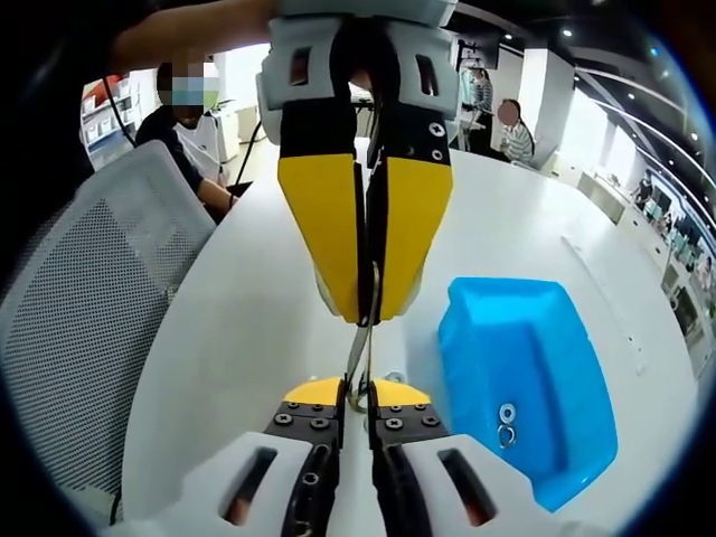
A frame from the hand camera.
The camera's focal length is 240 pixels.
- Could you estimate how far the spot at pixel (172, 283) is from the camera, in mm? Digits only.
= 214
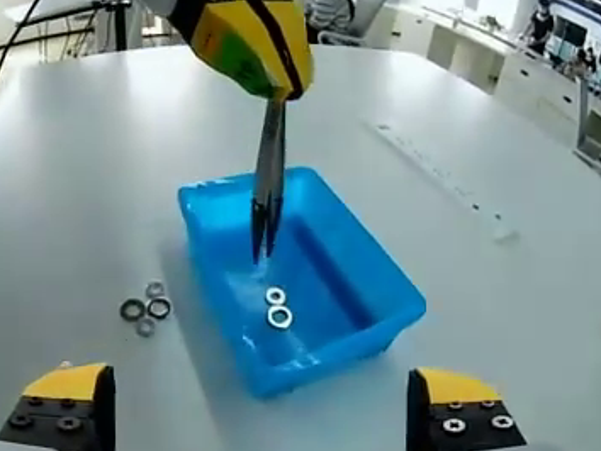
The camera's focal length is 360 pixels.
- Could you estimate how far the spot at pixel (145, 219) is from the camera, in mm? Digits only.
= 304
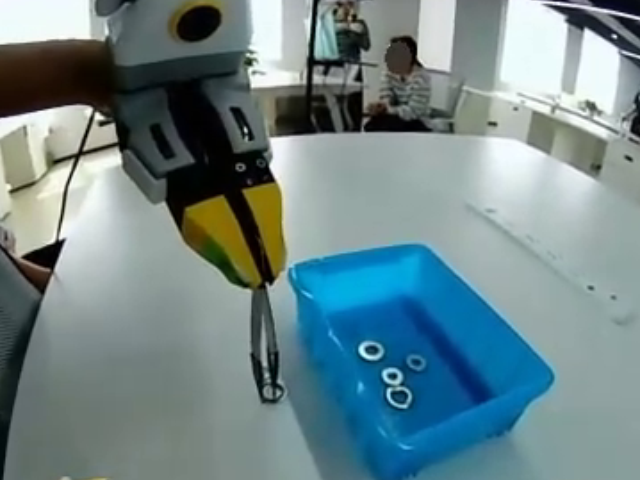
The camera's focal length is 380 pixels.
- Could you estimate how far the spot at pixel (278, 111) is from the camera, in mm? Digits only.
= 2752
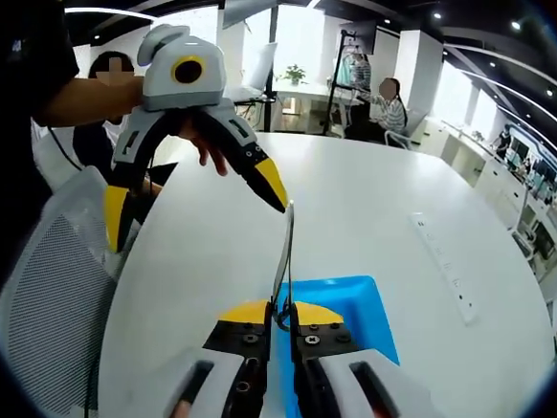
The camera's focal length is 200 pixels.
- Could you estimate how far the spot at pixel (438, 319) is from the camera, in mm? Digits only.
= 212
